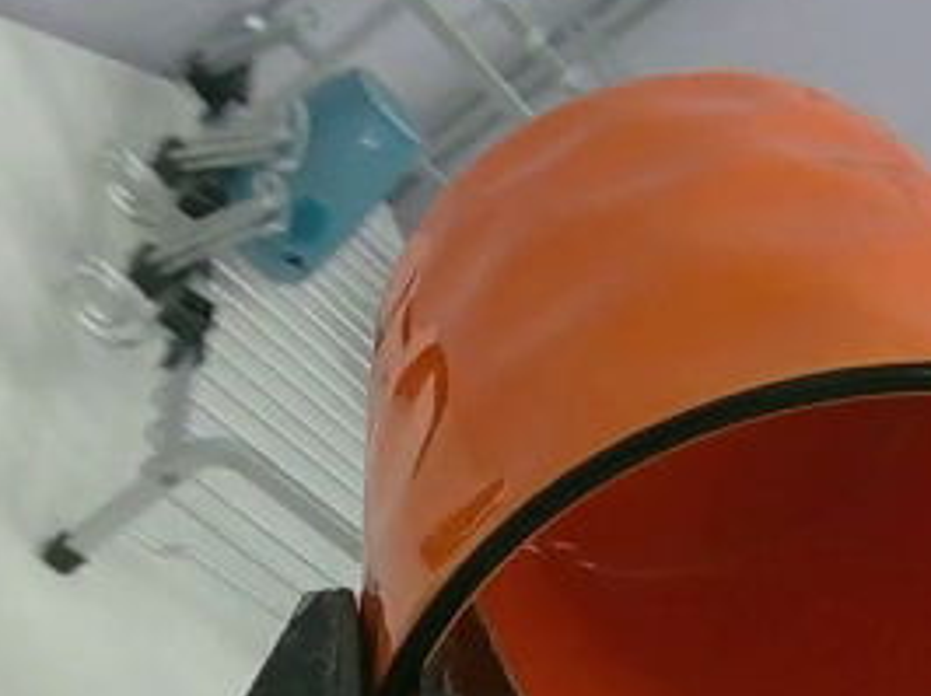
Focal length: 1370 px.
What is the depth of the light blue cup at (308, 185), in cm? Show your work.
True size ≈ 11.2 cm
Edges: (247, 253), (394, 94)
Size in pixels = sqrt((394 - 247)^2 + (253 - 94)^2) = 217 px
Depth = focal length * true size / size in pixels = 1370 * 11.2 / 217 = 70.7 cm
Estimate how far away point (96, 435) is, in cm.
61.5
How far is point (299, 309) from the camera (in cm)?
82.0
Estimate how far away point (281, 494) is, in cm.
55.2
